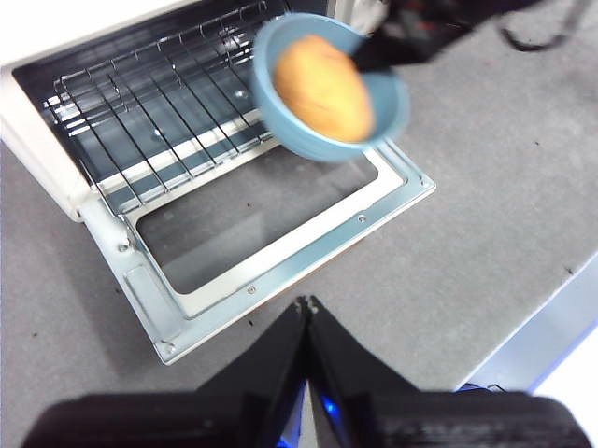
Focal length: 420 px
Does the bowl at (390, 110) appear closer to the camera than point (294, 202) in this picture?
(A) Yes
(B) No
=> A
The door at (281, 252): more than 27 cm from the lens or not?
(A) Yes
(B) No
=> A
